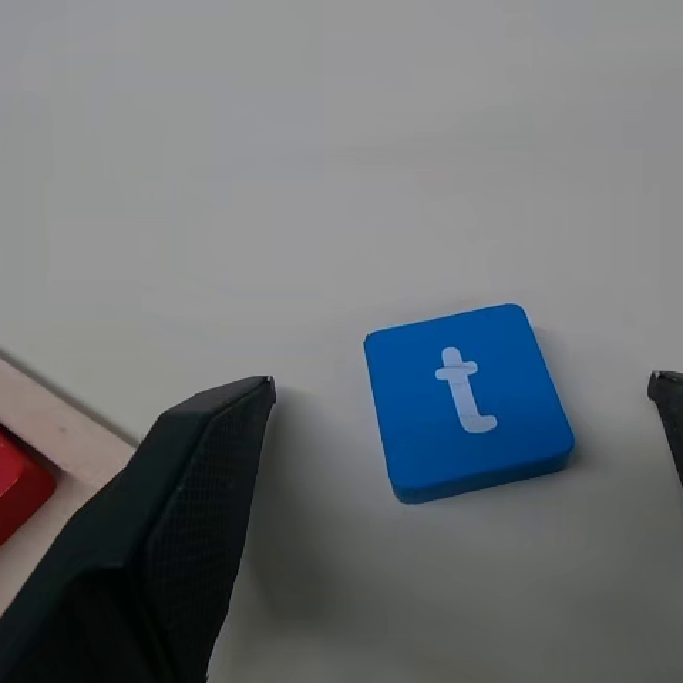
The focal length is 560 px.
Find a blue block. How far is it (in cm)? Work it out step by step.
Location: (468, 409)
Edge pixels: (379, 420), (553, 384)
Size in pixels = √((553 − 379)² + (420 − 384)²) = 178 px
Real size ≈ 3.2 cm
Distance from the camera = focal length × real size / size in pixels = 560 × 3.2 / 178 = 10.1 cm
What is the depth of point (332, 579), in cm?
9.8
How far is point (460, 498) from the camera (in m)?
0.107
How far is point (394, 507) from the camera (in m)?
0.106
